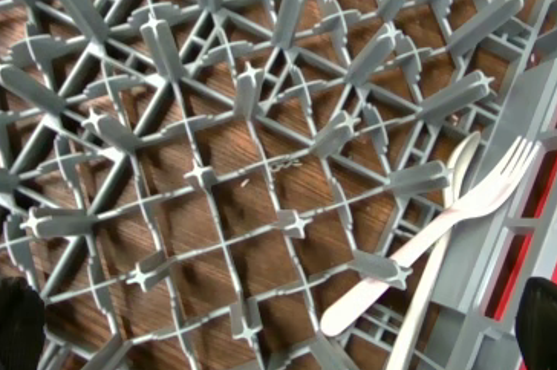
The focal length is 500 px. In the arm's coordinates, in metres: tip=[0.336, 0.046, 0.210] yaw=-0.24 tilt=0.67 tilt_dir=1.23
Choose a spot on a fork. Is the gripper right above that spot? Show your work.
Fork: pixel (510, 172)
Where the gripper would land: (248, 255)
Offset right in the picture ~ 0.142 m
Offset up in the picture ~ 0.048 m
Picture right, in the arm's axes = (cos(yaw), sin(yaw)) = (cos(-0.24), sin(-0.24)) = (0.971, -0.238)
Picture up, in the arm's axes = (-sin(yaw), cos(yaw)) = (0.238, 0.971)
Move = offset right * picture right + offset up * picture up = 0.142 * (0.971, -0.238) + 0.048 * (0.238, 0.971) = (0.149, 0.013) m
Target = tip + move = (0.336, 0.046) + (0.149, 0.013) = (0.485, 0.059) m
Length of the move = sqrt(0.149**2 + 0.013**2) = 0.150 m
Lined up (within 0.02 m)? 0.150 >= 0.02, so no
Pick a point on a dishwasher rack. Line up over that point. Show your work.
Dishwasher rack: pixel (172, 81)
Where the gripper would land: (248, 255)
Offset right in the picture ~ -0.051 m
Offset up in the picture ~ 0.107 m
Picture right, in the arm's axes = (cos(yaw), sin(yaw)) = (cos(-0.24), sin(-0.24)) = (0.971, -0.238)
Picture up, in the arm's axes = (-sin(yaw), cos(yaw)) = (0.238, 0.971)
Move = offset right * picture right + offset up * picture up = -0.051 * (0.971, -0.238) + 0.107 * (0.238, 0.971) = (-0.024, 0.116) m
Target = tip + move = (0.336, 0.046) + (-0.024, 0.116) = (0.312, 0.162) m
Length of the move = sqrt((-0.024)**2 + 0.116**2) = 0.118 m
Lined up before the move (within 0.02 m)? 0.118 >= 0.02, so no
